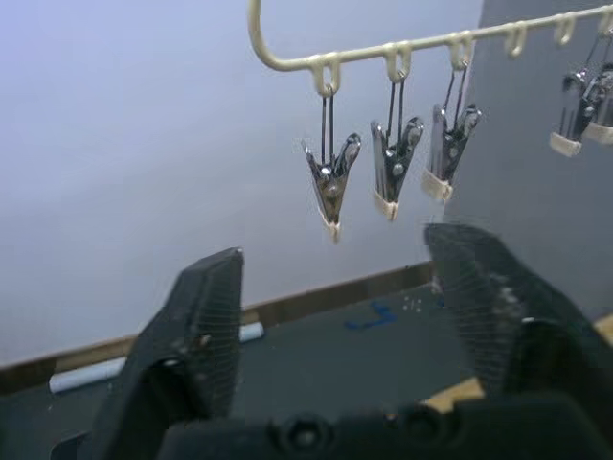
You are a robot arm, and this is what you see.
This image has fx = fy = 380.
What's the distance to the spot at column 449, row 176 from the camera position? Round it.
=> 0.22m from the camera.
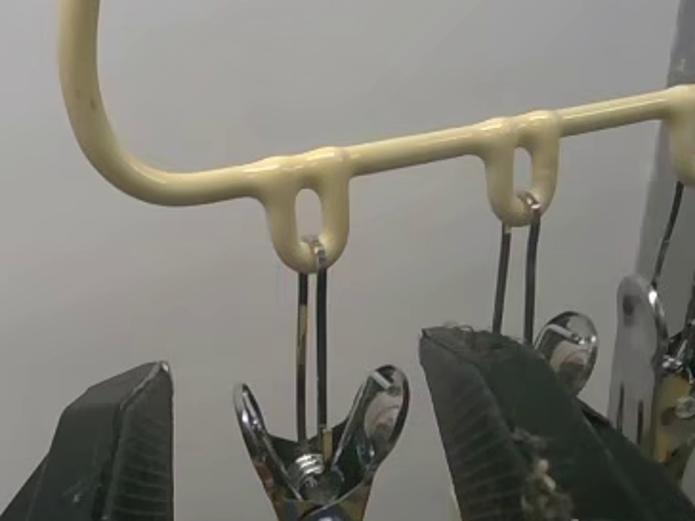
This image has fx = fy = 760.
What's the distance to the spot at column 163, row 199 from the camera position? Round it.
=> 0.12m from the camera.
